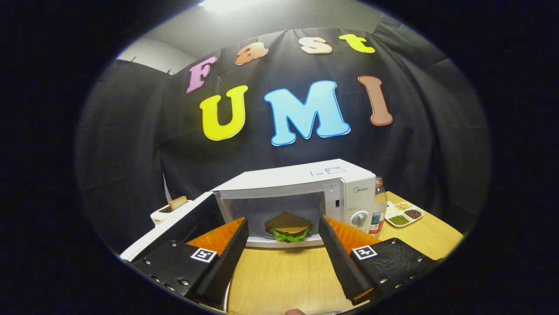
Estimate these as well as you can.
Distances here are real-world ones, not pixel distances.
Q: Checking: how far is the spot at (268, 103) from the spot at (291, 267)?
A: 28.1 inches
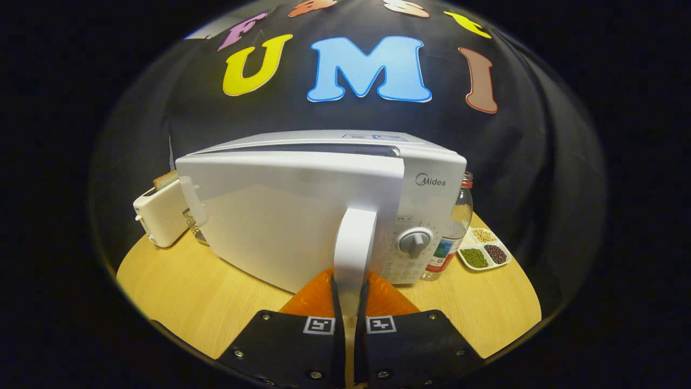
Q: Checking: how far is the spot at (245, 111) from the door seen at (280, 215)?
A: 22.1 inches
